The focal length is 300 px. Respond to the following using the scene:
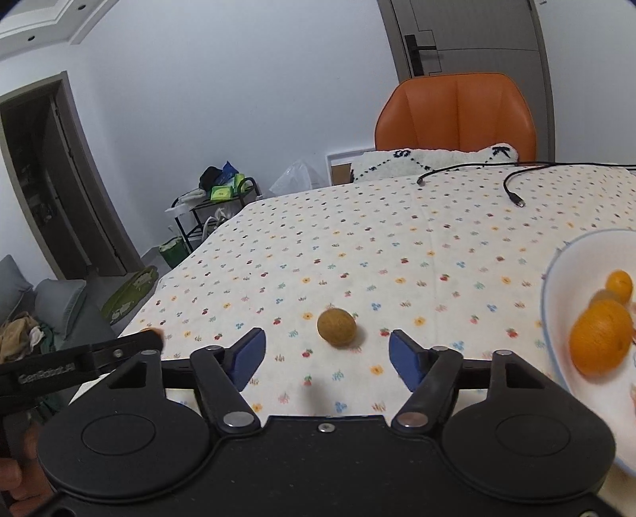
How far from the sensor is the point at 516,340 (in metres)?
0.159

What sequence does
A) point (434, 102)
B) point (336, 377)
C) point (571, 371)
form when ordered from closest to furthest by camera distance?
point (571, 371) → point (336, 377) → point (434, 102)

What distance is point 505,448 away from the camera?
1.63 inches

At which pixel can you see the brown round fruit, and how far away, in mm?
[336,327], 194 mm

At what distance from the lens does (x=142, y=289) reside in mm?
2060

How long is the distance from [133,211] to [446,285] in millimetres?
2833

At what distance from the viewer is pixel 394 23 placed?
44.70 inches

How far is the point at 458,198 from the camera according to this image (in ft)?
1.130

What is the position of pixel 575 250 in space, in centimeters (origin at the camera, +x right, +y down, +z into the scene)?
(17.6, -0.9, 15.5)

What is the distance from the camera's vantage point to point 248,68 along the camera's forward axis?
1.448m

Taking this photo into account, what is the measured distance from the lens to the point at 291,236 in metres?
0.369

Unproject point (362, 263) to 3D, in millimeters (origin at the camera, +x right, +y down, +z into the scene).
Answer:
(34, 0, 278)

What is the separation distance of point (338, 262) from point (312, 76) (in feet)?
5.035

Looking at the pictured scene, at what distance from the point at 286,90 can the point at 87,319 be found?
1.644 metres

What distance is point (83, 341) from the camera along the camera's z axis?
3.378 feet

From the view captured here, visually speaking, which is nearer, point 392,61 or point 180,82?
point 392,61

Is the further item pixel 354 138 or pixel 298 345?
pixel 354 138

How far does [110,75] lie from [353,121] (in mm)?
2037
